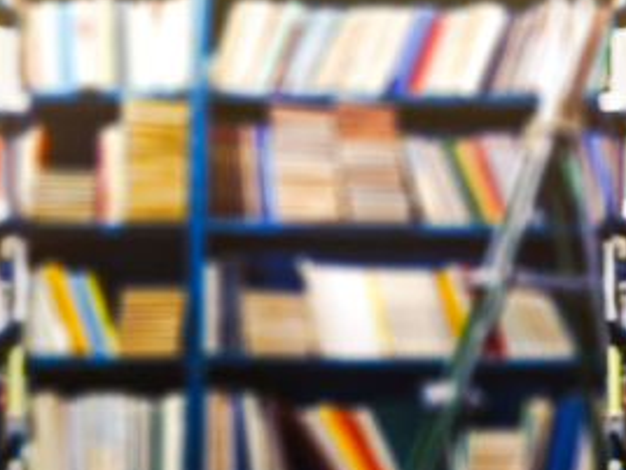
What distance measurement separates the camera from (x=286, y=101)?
10.6ft

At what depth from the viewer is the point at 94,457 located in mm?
3238

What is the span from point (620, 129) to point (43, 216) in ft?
5.59

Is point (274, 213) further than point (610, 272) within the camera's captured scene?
Yes

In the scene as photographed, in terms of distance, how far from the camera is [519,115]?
11.0ft

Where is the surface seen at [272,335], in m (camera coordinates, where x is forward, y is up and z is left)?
(3.24, -0.27, 0.11)

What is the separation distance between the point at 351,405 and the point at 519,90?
1.03 metres

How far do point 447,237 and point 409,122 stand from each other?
0.35 metres

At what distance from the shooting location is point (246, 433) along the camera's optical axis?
3.26 m

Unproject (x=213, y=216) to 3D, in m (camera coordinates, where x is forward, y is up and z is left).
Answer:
(3.24, 0.05, 0.27)

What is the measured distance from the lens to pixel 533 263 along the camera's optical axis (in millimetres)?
3367

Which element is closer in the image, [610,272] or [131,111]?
[610,272]

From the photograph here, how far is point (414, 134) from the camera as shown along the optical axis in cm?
348

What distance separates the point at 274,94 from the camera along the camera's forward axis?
3.20 m

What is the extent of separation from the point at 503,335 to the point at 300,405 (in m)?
0.65

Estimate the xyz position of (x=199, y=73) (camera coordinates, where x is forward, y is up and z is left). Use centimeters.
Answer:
(317, 43, 30)

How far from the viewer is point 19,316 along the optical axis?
2.98 m

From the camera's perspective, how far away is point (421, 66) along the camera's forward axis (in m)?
3.20

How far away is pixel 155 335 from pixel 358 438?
63 centimetres

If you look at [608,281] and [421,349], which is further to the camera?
[421,349]

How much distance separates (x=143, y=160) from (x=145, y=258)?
41 centimetres
